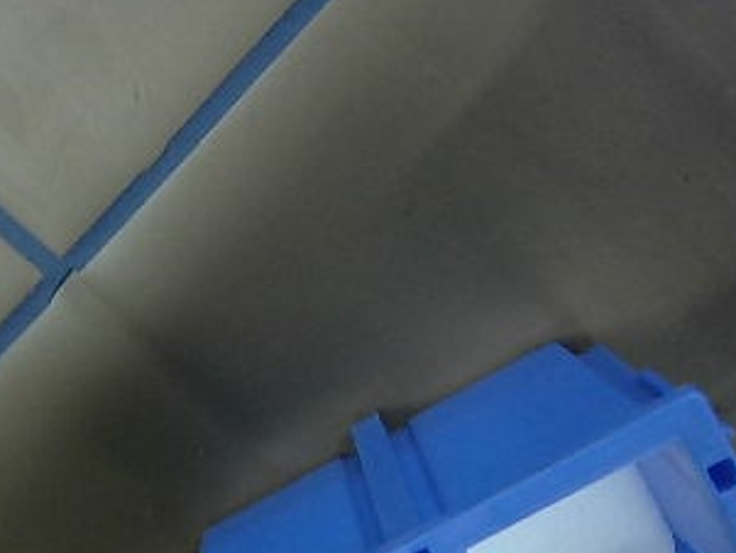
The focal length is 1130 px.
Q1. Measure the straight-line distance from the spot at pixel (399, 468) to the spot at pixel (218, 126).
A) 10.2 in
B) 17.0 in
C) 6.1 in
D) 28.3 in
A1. C) 6.1 in

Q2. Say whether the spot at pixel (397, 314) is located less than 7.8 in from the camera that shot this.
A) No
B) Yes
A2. A) No

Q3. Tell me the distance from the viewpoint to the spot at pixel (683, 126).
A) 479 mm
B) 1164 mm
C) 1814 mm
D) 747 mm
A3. A) 479 mm

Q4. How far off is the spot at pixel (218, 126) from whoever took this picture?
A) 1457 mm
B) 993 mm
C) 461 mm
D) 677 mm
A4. C) 461 mm

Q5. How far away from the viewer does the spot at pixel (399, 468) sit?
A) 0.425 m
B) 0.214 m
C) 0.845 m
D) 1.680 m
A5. A) 0.425 m

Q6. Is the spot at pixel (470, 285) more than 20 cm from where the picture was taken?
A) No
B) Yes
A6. B) Yes

